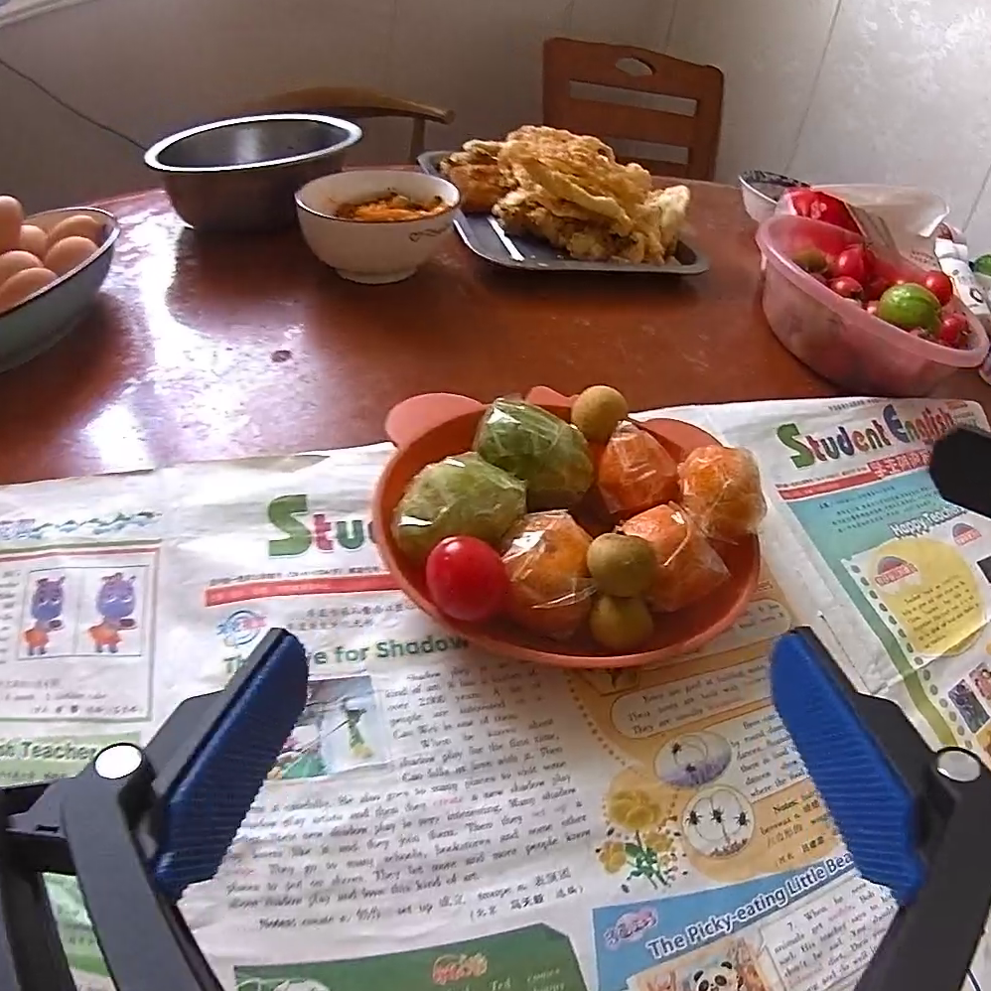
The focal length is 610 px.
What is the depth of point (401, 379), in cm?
33.1
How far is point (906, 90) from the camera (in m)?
0.73
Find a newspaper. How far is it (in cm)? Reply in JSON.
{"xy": [522, 897], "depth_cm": 15.9}
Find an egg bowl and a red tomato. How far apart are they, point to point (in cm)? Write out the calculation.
Egg bowl: pixel (42, 309), depth ≈ 26.6 cm
Red tomato: pixel (467, 583), depth ≈ 19.3 cm
Gap in the image plane ≈ 30.2 cm
Depth gap = 26.6 − 19.3 = 7.3 cm
Straight-line distance = √(gap in the image plane² + depth gap²) = √(30.2² + 7.3²) = 31.1 cm
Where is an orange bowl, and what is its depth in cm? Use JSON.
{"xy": [434, 426], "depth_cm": 26.4}
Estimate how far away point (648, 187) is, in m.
0.48
